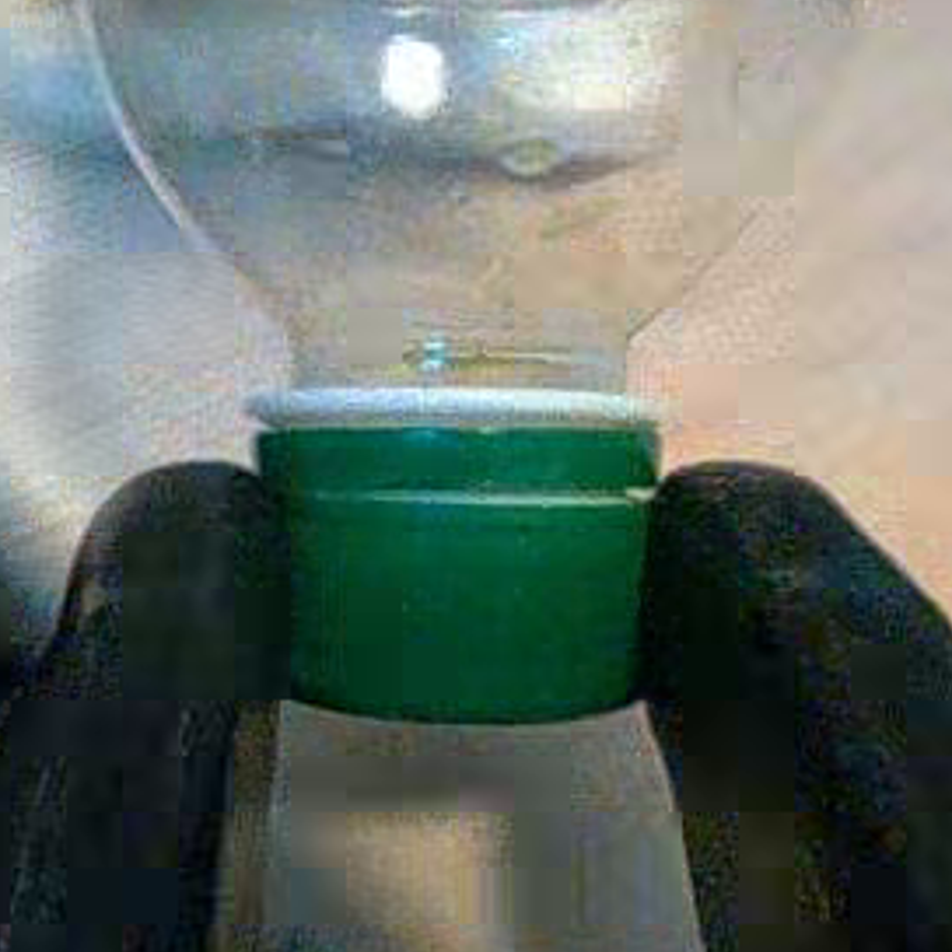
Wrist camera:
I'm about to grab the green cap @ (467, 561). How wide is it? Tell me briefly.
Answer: The green cap @ (467, 561) is roughly 2.3 cm across.
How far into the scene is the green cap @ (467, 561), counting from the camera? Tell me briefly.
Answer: The camera sees the green cap @ (467, 561) at a depth of 9.0 cm.
